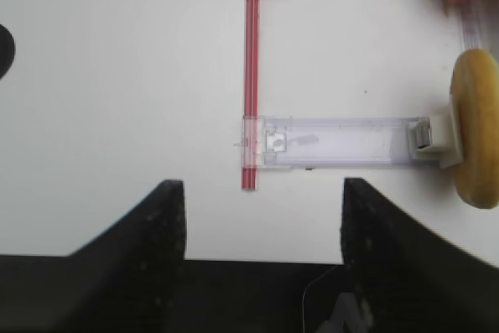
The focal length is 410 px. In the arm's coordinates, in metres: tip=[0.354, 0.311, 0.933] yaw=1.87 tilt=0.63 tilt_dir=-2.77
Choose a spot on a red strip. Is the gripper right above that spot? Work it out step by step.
Red strip: pixel (249, 174)
Where the gripper would land: (273, 213)
Gap right in the image ≈ -0.017 m
Gap up in the image ≈ 0.027 m
Image right, in the arm's axes = (cos(yaw), sin(yaw)) = (cos(1.87), sin(1.87)) = (-0.295, 0.956)
Image up, in the arm's axes = (-sin(yaw), cos(yaw)) = (-0.956, -0.295)
Move = gap right × image right + gap up × image up = -0.017 × (-0.295, 0.956) + 0.027 × (-0.956, -0.295) = (-0.021, -0.024) m
Target = tip + move = (0.354, 0.311) + (-0.021, -0.024) = (0.333, 0.287) m
Length of the move = √((-0.021)² + (-0.024)²) = 0.032 m
Lined up (within 0.02 m)? 0.032 ≥ 0.02, so no
